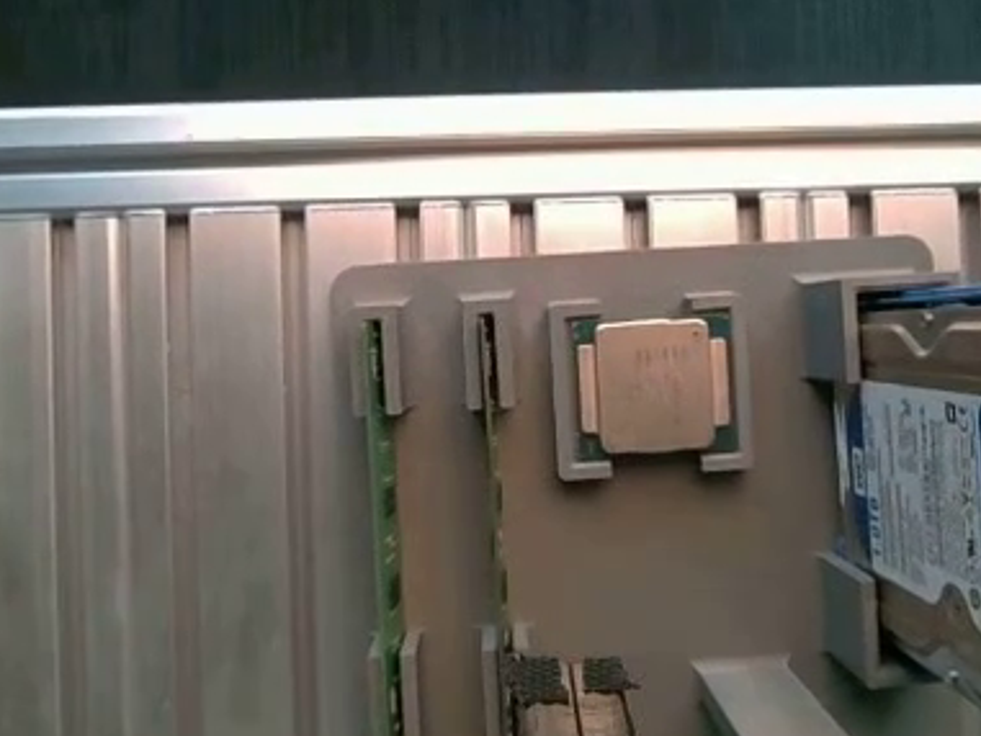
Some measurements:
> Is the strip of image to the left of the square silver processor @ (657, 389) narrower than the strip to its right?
No.
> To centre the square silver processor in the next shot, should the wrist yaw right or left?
Right.
